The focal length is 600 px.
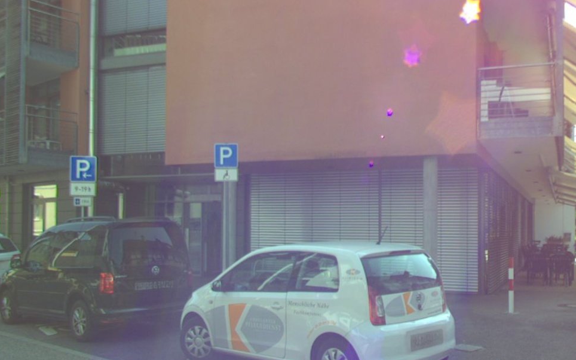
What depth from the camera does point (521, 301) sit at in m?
12.7

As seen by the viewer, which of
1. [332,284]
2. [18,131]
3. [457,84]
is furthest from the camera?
[18,131]

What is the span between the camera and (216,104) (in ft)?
45.9

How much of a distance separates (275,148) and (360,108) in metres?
2.11

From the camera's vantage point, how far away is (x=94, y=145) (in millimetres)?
18522

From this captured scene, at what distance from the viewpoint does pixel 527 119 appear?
11.1 metres

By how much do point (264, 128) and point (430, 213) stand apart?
13.4ft

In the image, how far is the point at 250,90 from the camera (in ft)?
44.5

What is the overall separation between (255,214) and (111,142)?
5396mm

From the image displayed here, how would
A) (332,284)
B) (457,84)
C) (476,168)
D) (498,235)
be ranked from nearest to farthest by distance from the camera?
(332,284), (457,84), (476,168), (498,235)

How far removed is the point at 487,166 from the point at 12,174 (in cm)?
1572

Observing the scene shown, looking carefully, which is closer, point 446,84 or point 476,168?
point 446,84

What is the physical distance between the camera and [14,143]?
17.6 m

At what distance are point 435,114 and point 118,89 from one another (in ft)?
34.6

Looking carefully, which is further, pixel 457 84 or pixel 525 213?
pixel 525 213

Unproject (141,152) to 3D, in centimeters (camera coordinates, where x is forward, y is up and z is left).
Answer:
(1802, 77, 423)

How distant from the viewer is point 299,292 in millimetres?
5992

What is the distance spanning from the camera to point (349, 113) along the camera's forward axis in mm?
12539

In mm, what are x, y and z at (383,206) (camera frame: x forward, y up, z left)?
(14716, -643, -2395)

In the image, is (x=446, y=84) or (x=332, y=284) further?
(x=446, y=84)

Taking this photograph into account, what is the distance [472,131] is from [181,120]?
22.2 feet

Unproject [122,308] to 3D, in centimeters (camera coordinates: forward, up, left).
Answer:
(890, -183, 240)

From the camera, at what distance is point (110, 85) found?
18757mm
